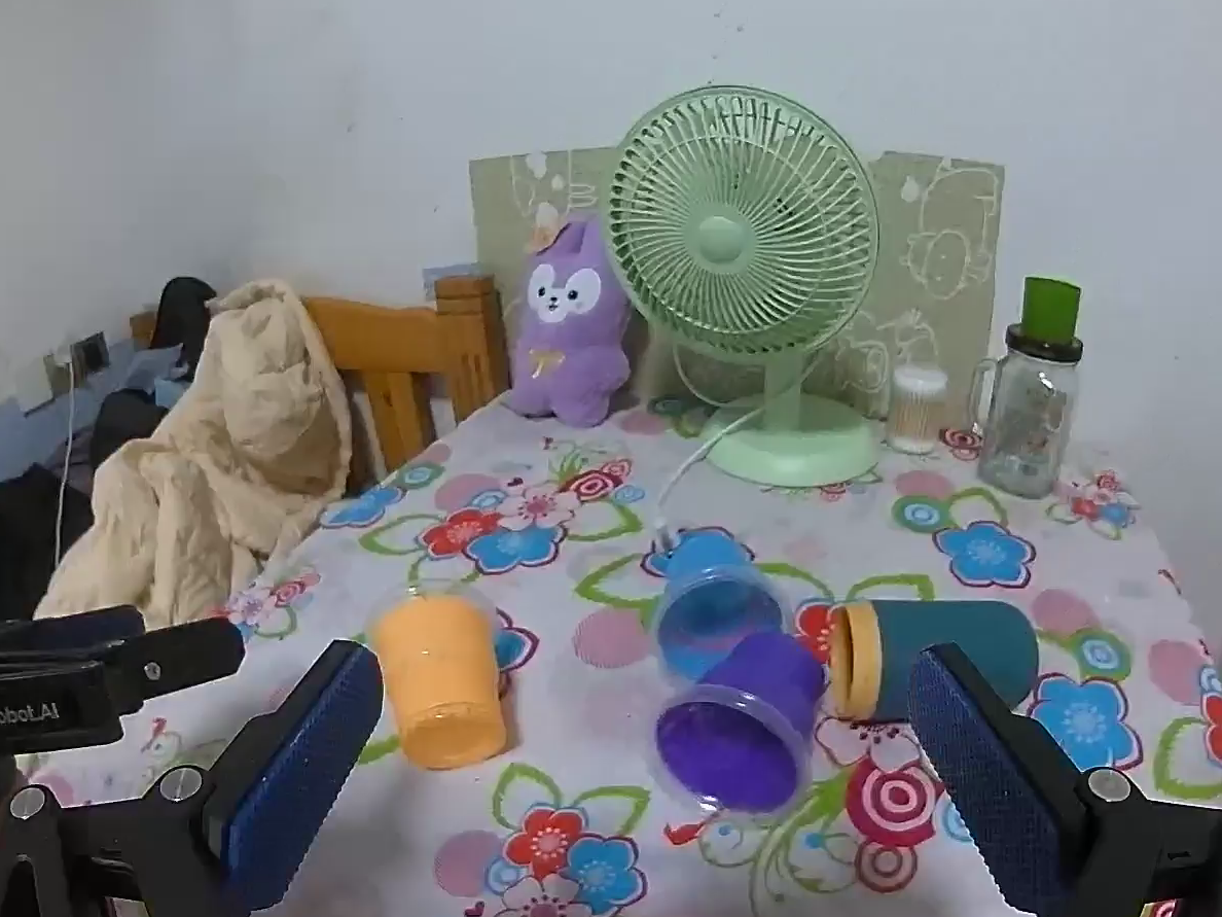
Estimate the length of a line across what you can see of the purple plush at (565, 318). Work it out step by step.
True span ≈ 10.9 cm
Edges: (525, 311), (624, 330)
Apparent span = √((624 - 525)² + (330 - 311)²) = 101 px
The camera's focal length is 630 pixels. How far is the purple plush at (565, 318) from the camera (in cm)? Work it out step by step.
Depth = focal length · true span / apparent span = 630 · 10.9 / 101 = 68.0 cm
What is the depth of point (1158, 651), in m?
0.309
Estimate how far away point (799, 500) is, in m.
0.521
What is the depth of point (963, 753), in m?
0.085
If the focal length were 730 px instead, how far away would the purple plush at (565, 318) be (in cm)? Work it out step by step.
Depth = focal length · true span / apparent span = 730 · 10.9 / 101 = 78.8 cm
